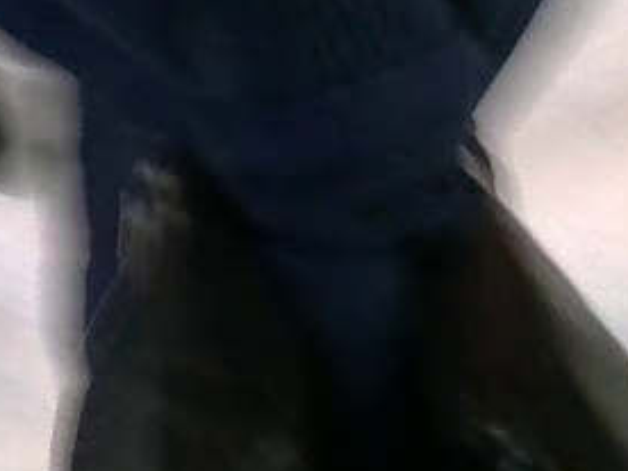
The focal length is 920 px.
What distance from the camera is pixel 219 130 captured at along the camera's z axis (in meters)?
0.068

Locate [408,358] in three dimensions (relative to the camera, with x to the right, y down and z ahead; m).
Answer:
(0.006, 0.008, 0.062)

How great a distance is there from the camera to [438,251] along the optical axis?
64 millimetres

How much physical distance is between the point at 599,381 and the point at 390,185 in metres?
0.018

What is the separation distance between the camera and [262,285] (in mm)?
66

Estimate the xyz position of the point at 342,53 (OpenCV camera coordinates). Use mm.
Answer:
(2, -12, 61)

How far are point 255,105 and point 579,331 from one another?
2.6 centimetres

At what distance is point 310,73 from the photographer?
0.062m

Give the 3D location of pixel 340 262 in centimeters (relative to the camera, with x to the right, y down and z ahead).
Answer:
(0.2, 0.2, 6.4)

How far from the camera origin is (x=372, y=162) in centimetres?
6.3

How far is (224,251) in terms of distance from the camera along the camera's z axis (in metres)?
0.067

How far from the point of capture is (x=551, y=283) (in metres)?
0.070

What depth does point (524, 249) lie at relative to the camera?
7.2cm

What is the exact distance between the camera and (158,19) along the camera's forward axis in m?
0.067
